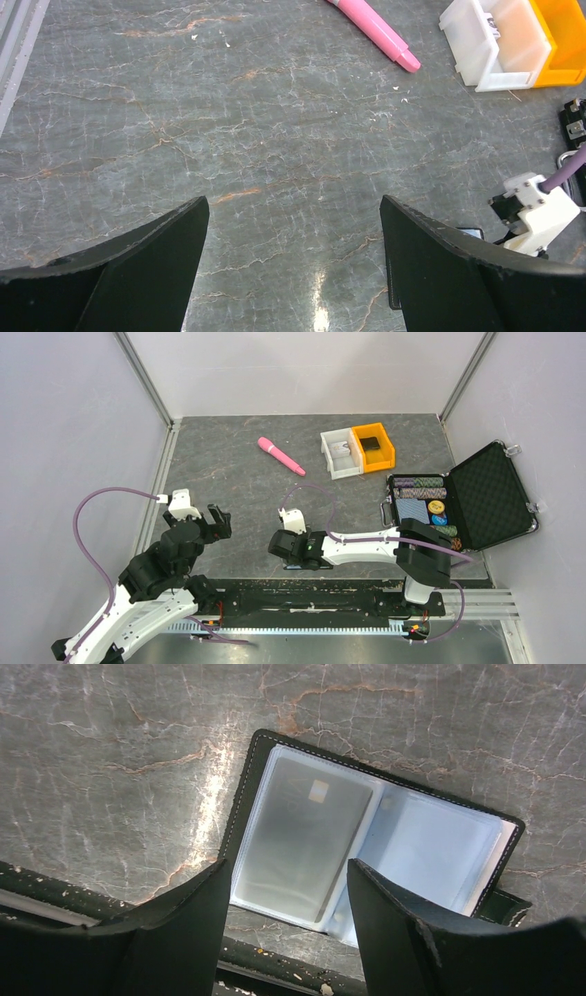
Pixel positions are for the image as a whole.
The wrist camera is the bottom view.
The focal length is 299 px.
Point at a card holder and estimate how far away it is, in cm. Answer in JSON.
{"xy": [377, 830], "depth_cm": 16.2}
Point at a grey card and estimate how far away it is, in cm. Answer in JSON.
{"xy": [304, 833], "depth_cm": 16.6}
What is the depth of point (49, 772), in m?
0.170
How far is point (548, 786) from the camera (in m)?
0.161
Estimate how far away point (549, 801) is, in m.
0.163
